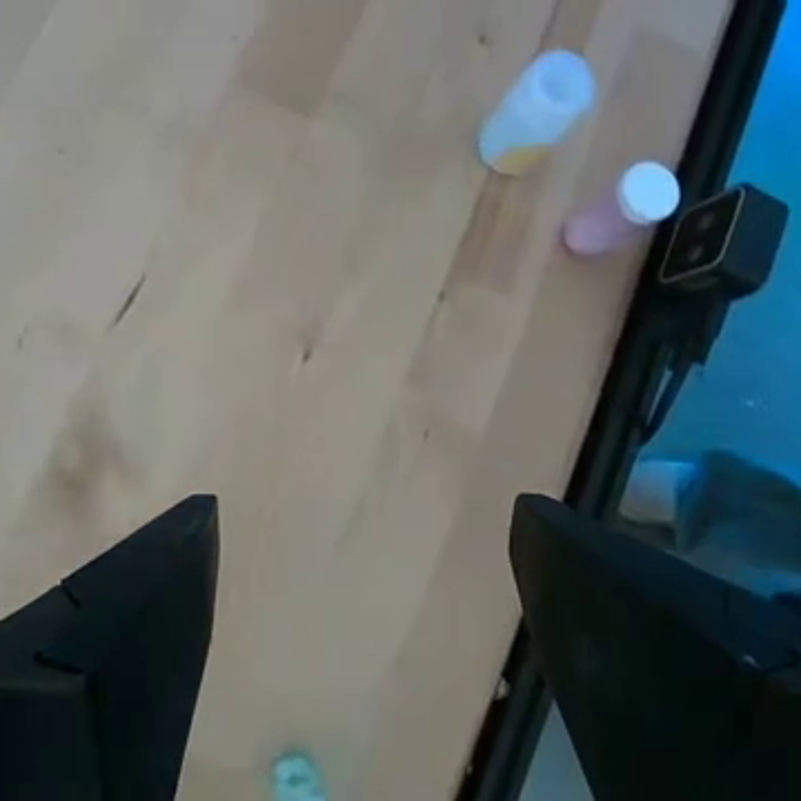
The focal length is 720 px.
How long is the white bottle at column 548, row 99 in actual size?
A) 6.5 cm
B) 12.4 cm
A
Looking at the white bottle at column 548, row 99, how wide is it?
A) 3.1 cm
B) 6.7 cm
A
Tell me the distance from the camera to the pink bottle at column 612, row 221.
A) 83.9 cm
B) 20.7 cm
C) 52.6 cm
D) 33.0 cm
D
